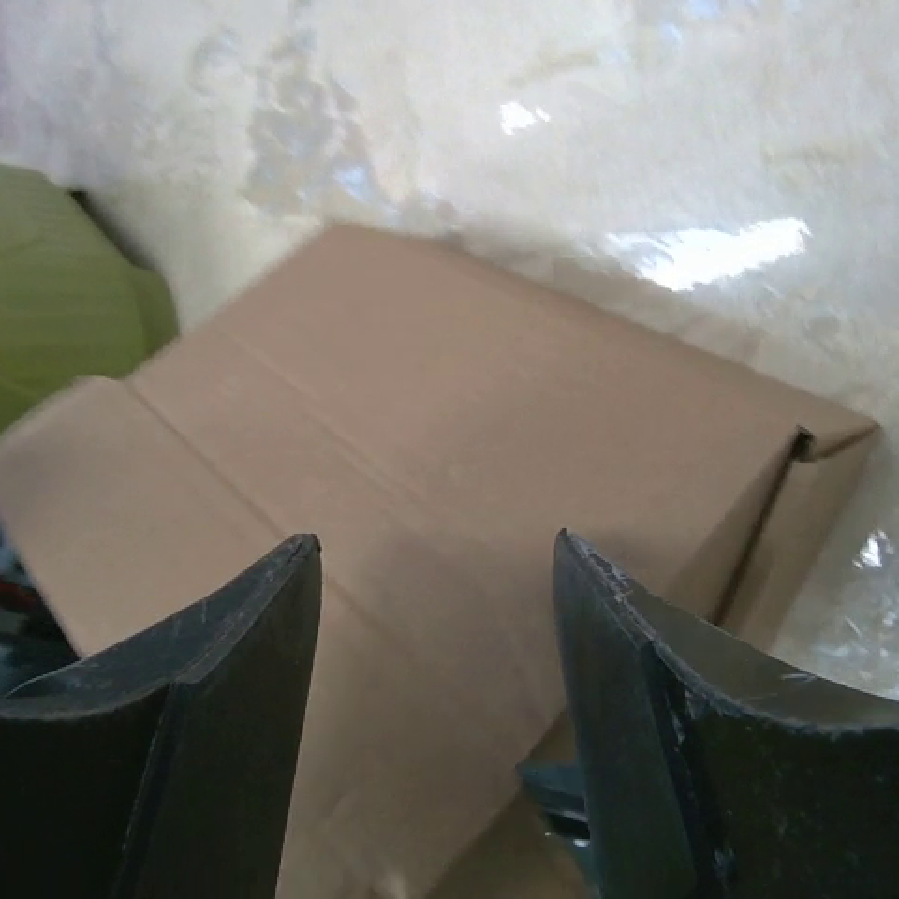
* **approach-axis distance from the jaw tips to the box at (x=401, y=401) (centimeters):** 6.8
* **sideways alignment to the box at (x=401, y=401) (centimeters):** left: 1.0
